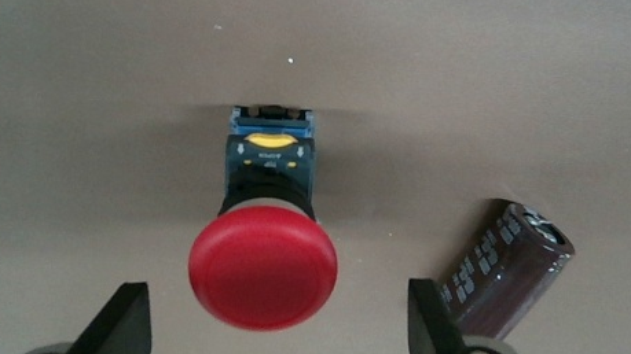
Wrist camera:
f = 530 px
Q1. What lateral offset do the fingertips have to make up to be aligned with the red button at (263, 265)?
A1. left by 0.1 inches

Q2. Report the depth value at the red button at (263, 265).
A2. about 5.4 inches

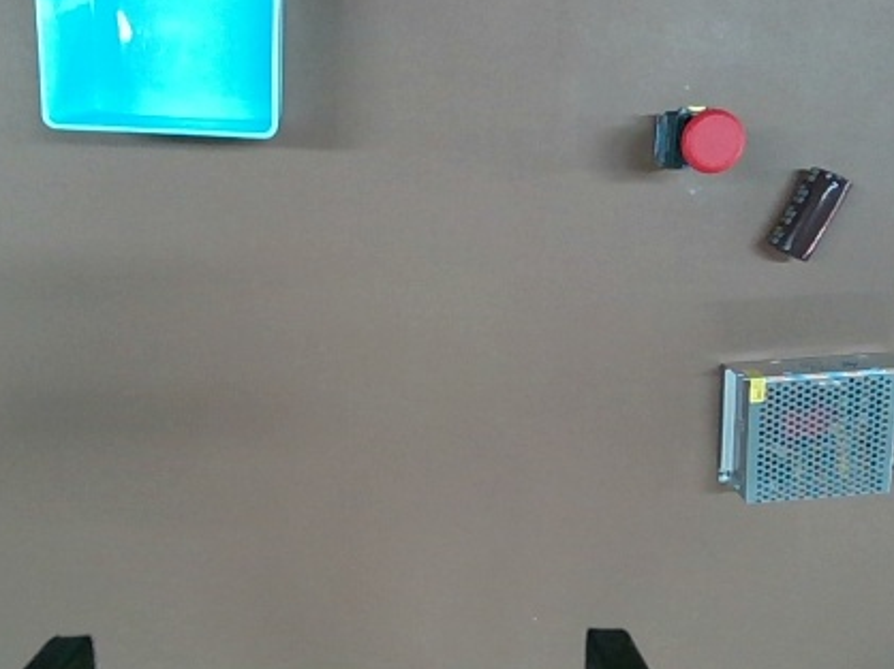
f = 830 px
Q3. What lateral offset do the fingertips have to make up to be aligned with the red button at (708, 139)?
A3. right by 7.9 inches

Q4. Report the depth value at the red button at (708, 139).
A4. about 19.8 inches

